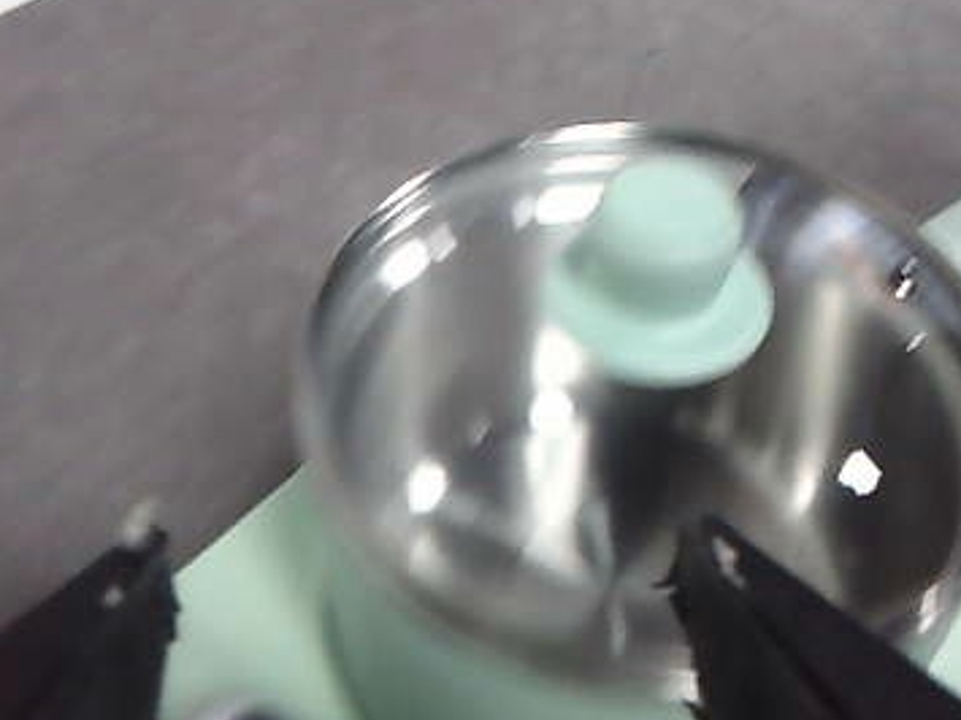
Left or right of the gripper: the lid at x=659, y=372? Use a full sentence. Compared with the jaws, the lid at x=659, y=372 is off to the right.
How much more forward travel do the fingers need to be level with the lid at x=659, y=372 in cm? Use a full sentence. The forward offset of the lid at x=659, y=372 from the gripper's fingertips along the gripper's axis is 12.4cm.
